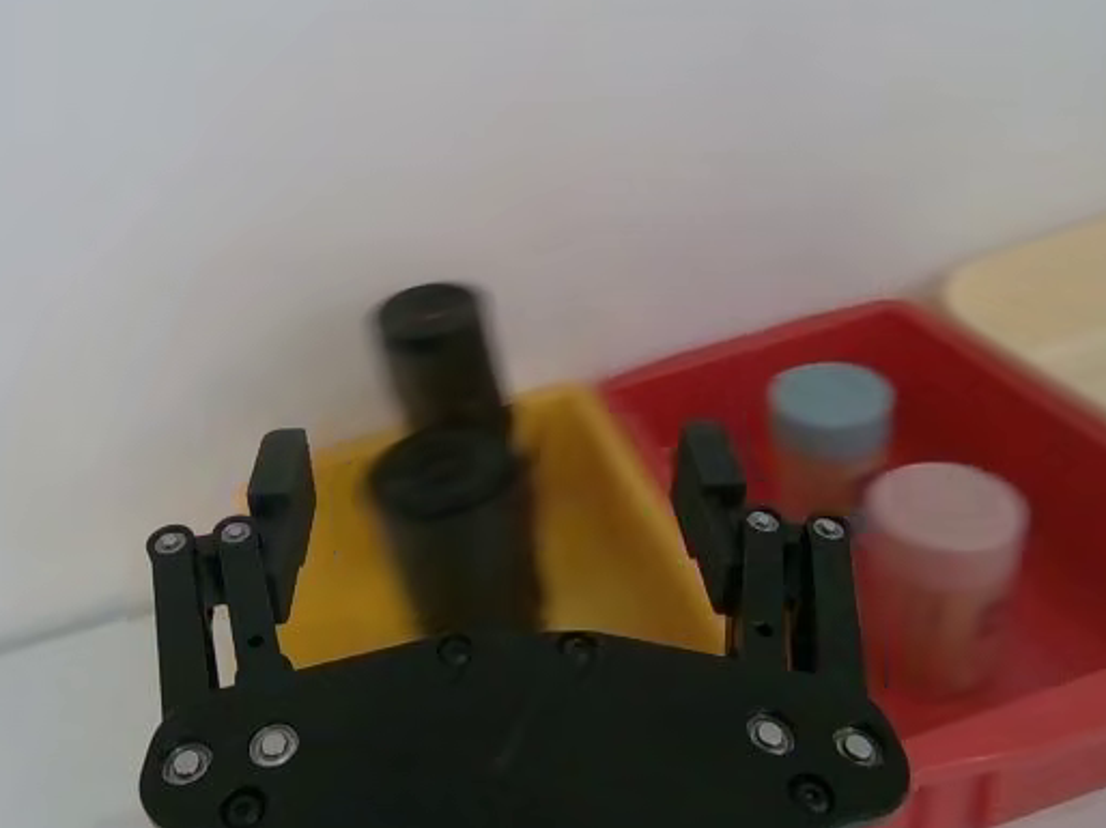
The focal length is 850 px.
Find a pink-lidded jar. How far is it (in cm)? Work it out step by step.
Pixel: (947, 523)
Endpoints: (945, 463), (945, 695)
Span in the image = 695 - 463 = 232 px
Actual span ≈ 9.0 cm
Distance = focal length × actual span / span in the image = 850 × 9.0 / 232 = 33.0 cm
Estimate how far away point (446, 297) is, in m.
0.350
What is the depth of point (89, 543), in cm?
43.9
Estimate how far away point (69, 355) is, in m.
0.405
